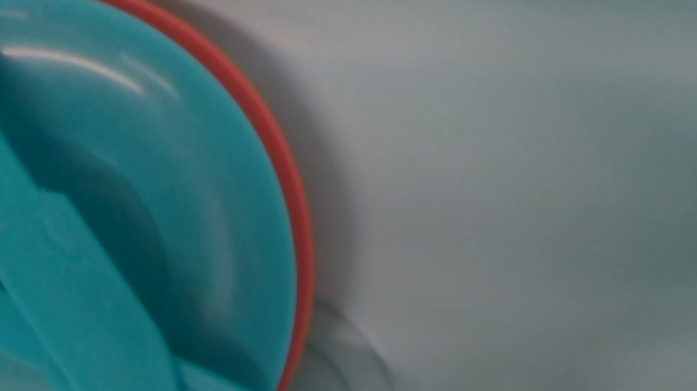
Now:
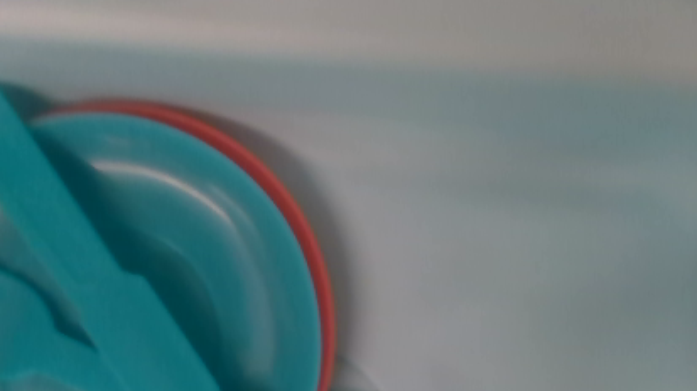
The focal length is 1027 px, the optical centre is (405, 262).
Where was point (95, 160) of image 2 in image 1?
[6, 48]
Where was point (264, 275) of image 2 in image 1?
[222, 194]
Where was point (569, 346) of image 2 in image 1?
[613, 287]
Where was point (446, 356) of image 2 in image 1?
[456, 301]
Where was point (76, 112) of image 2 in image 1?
out of view
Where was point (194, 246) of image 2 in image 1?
[134, 159]
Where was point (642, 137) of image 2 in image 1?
out of view
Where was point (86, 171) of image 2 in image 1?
out of view
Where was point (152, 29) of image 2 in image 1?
out of view
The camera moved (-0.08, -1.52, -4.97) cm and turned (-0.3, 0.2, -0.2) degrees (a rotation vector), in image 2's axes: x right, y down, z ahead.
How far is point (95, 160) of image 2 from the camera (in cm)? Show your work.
Same point in image 1: (6, 48)
Lens distortion: small
Corrected for the turn = (6, 48) rotated by (0.3, -0.2, 0.2) degrees = (2, 41)
Parallax in y = 41 − 160 = -119 px
Pixels from centre = 41 − 262 = -221 px
Depth = (focal length × move down − pixels from centre × move ahead) ÷ parallax = (1027 × (-1.52) − (-221) × (-4.97)) ÷ (-119) = (-1561.04 − 1098.37) ÷ (-119) = -2659.41 ÷ (-119) = 22.3 cm
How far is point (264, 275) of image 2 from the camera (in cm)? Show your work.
Same point in image 1: (222, 194)
Lens distortion: small
Corrected for the turn = (222, 194) rotated by (0.3, -0.2, 0.2) degrees = (218, 188)
Parallax in y = 188 − 275 = -87 px
Pixels from centre = 188 − 262 = -74 px
Depth = (focal length × move down − pixels from centre × move ahead) ÷ parallax = (1027 × (-1.52) − (-74) × (-4.97)) ÷ (-87) = (-1561.04 − 367.78) ÷ (-87) = -1928.82 ÷ (-87) = 22.2 cm
